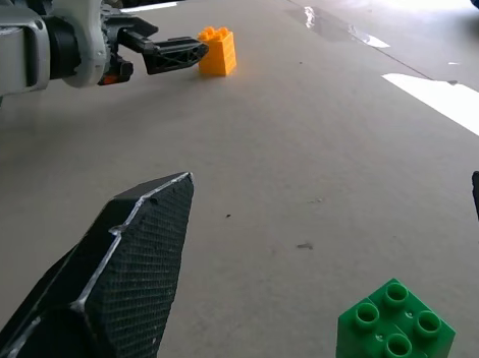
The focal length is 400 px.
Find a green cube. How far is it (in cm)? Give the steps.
Location: (393, 341)
Opposite edges: (338, 330), (453, 330)
Size in the image = 453 - 338 = 115 px
Real size ≈ 4.3 cm
Distance from the camera = focal length × real size / size in the image = 400 × 4.3 / 115 = 15.0 cm
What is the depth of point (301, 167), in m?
0.29
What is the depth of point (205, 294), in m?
0.21
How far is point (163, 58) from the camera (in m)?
0.38
